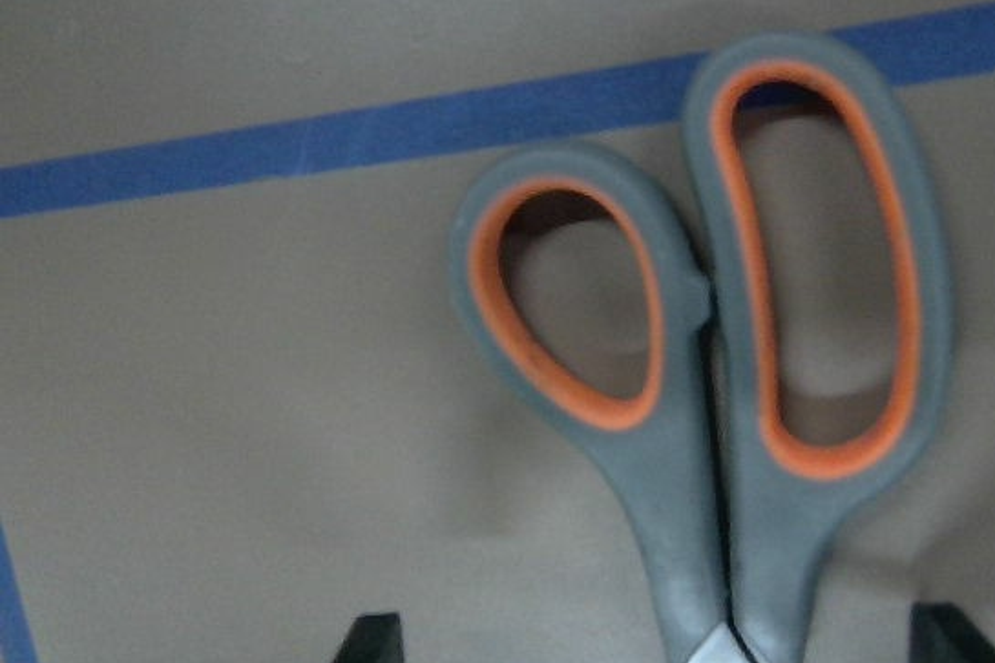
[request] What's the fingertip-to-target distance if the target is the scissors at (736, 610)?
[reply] The scissors are 2.1 cm away.
